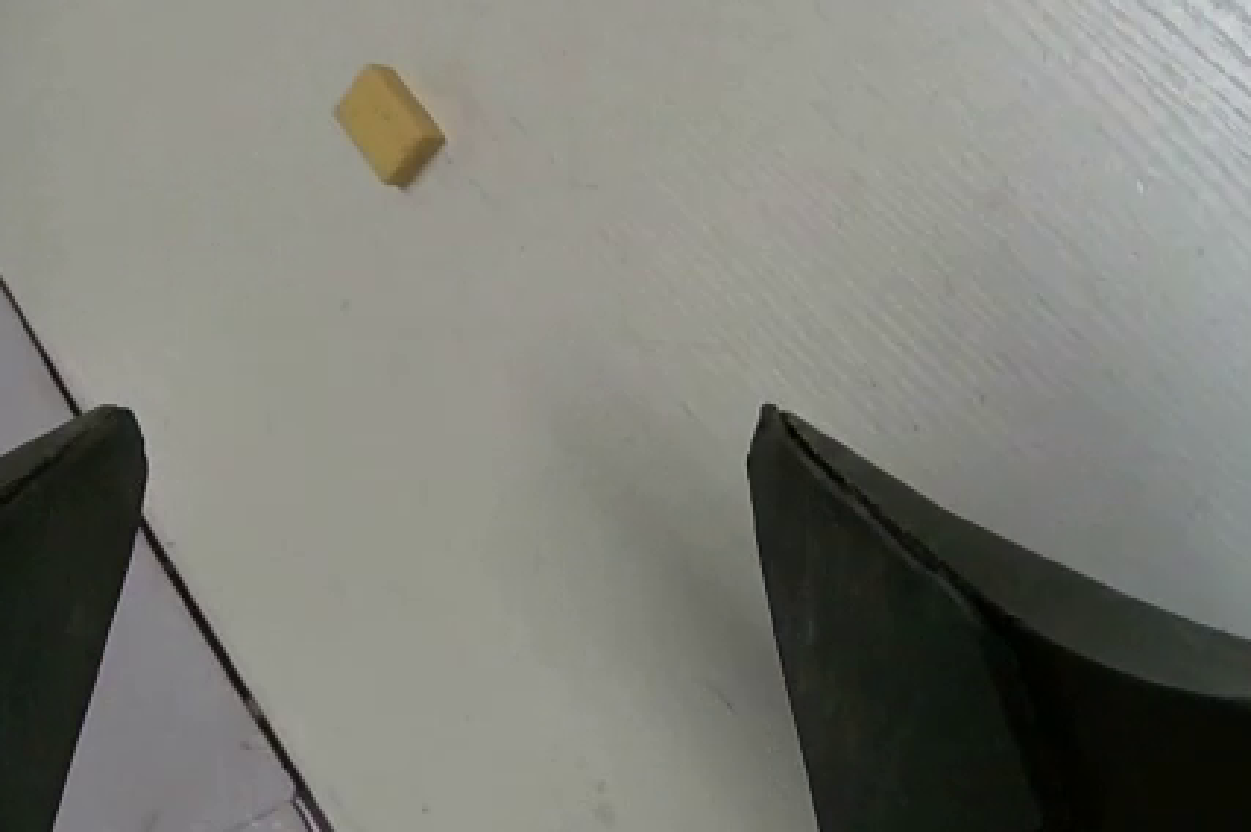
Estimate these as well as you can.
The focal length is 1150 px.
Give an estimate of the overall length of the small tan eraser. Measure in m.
roughly 0.035m

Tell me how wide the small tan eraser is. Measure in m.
roughly 0.024m

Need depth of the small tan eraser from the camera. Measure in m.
roughly 0.358m

